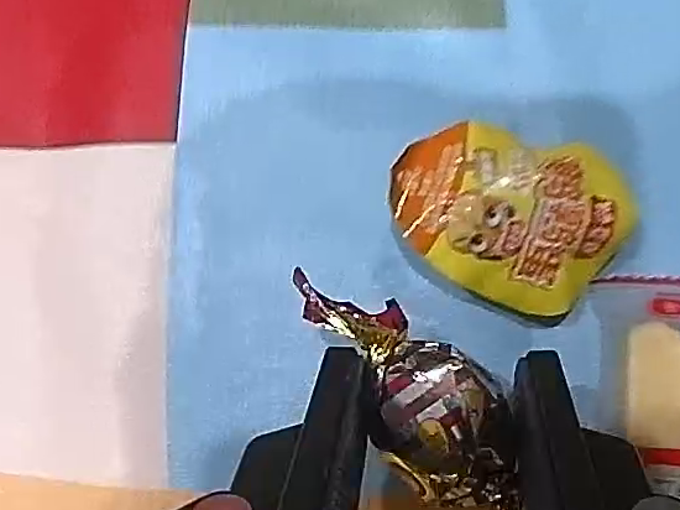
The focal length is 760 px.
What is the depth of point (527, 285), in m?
0.14
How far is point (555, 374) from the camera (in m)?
0.11
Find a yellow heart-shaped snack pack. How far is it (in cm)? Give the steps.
Location: (510, 229)
Endpoints: (405, 150), (609, 266)
Span in the image = sqrt((609 - 405)^2 + (266 - 150)^2) = 235 px
Real span ≈ 4.6 cm
Distance from the camera = focal length * real span / span in the image = 760 * 4.6 / 235 = 14.9 cm
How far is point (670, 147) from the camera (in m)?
0.16
